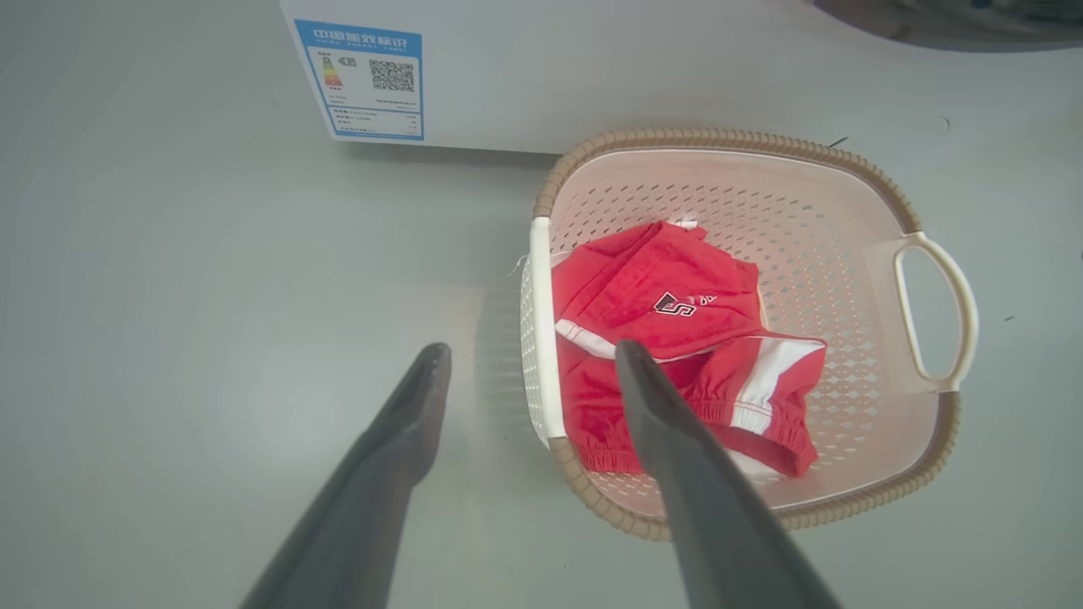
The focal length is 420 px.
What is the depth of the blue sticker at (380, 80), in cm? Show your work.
True size ≈ 6.9 cm
Edges: (315, 77), (421, 82)
Size in the image = √((421 - 315)² + (82 - 77)²) = 106 px
Depth = focal length · true size / size in the image = 420 · 6.9 / 106 = 27.3 cm
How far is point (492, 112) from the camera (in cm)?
31.2
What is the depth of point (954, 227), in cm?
53.8
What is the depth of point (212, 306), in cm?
32.1
